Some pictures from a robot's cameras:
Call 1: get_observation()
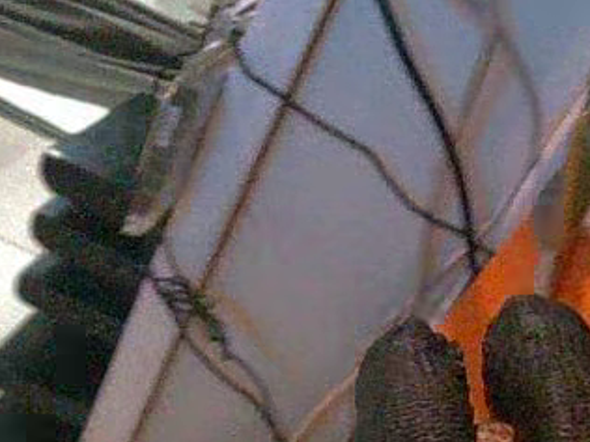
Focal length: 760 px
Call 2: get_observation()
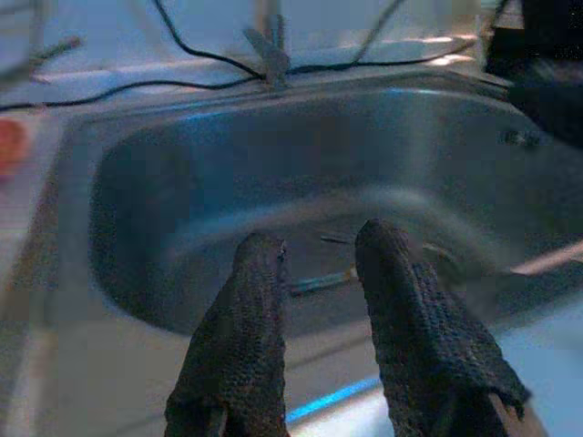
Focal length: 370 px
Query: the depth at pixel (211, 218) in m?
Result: Approx. 0.486 m
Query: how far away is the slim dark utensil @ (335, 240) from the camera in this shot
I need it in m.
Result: Approx. 0.508 m
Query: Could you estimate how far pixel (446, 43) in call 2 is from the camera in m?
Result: Approx. 0.605 m
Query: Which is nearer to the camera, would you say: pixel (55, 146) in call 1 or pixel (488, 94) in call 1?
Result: Pixel (488, 94) in call 1
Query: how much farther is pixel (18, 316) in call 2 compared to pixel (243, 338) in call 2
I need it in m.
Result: Approx. 0.108 m
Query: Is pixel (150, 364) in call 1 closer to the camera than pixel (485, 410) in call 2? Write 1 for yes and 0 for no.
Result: 0
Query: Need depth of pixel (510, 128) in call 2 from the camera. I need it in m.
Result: Approx. 0.427 m
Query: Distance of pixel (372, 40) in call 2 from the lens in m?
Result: Approx. 0.560 m
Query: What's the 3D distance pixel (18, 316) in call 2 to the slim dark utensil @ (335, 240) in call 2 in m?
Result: Approx. 0.386 m
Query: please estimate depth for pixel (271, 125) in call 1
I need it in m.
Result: Approx. 0.475 m
